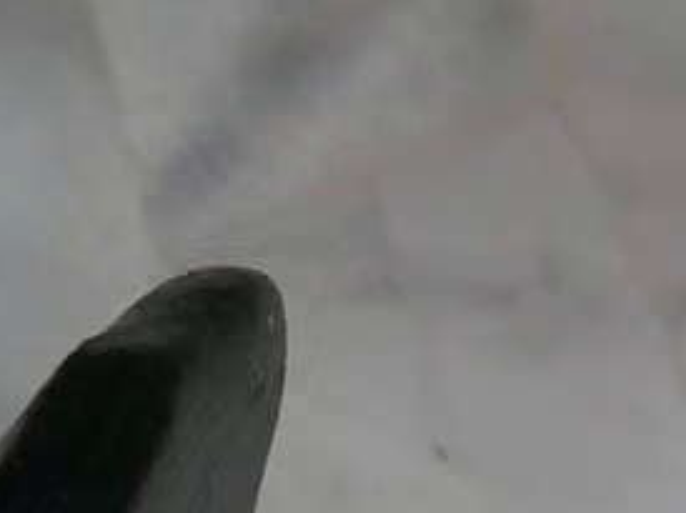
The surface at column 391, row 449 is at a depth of 27.3 in.
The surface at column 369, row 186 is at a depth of 30.1 in.
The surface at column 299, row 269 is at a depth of 29.6 in.
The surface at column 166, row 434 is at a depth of 2.7 in.
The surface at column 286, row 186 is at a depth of 30.6 in.
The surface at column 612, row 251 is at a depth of 28.7 in.
